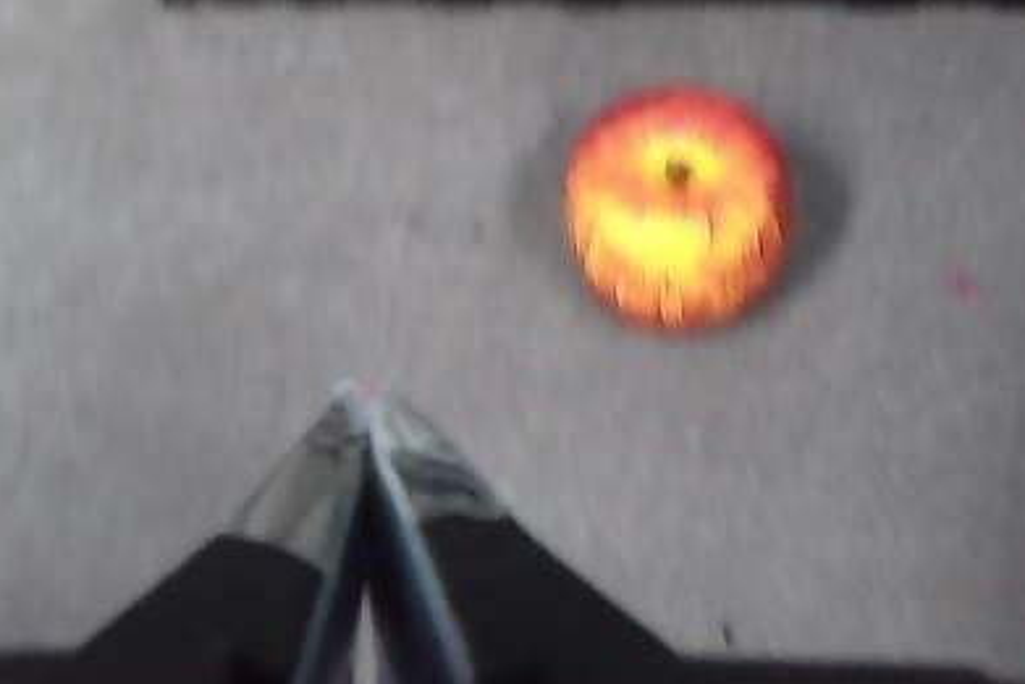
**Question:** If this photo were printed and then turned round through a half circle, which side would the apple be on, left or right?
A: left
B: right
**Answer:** A

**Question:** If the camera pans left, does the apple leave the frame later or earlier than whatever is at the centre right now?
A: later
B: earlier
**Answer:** B

